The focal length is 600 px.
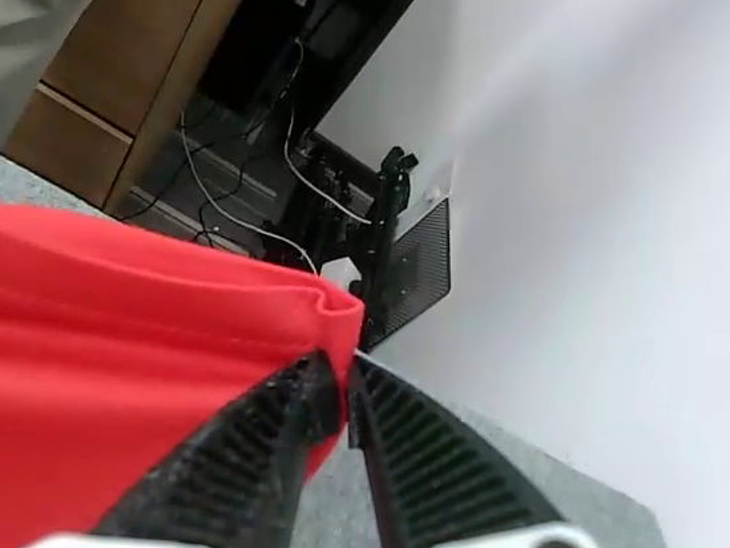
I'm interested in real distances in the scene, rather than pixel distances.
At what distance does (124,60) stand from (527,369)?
2.127 feet

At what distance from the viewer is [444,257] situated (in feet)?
3.071

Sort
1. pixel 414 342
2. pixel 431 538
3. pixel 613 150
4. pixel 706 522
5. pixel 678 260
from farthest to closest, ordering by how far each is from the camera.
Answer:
pixel 414 342
pixel 613 150
pixel 678 260
pixel 706 522
pixel 431 538

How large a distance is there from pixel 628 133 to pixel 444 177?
1.250 feet

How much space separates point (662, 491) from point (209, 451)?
1.630 ft

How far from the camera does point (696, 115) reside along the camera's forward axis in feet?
2.132

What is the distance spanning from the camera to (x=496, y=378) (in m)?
0.716

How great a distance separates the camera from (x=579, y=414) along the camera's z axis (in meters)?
0.593

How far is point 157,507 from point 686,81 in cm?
76.0

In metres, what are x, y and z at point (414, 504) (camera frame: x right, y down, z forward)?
(0.007, 0.033, 0.088)

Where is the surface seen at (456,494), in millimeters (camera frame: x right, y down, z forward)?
(13, 32, 89)

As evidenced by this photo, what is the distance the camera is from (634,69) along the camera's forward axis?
0.771 meters

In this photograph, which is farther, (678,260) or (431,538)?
(678,260)

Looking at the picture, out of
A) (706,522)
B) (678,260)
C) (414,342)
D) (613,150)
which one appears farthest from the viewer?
(414,342)

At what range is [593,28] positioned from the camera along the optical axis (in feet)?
2.900

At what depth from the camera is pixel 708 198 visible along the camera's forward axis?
0.588m

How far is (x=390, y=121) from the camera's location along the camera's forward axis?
50.53 inches

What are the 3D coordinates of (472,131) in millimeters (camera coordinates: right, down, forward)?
(189, -252, 1058)

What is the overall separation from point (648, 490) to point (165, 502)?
1.676ft

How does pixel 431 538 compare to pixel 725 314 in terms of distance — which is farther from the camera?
pixel 725 314

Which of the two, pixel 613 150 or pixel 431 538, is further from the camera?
pixel 613 150

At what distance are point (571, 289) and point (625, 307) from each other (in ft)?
0.271

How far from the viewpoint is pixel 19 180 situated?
13.31 inches
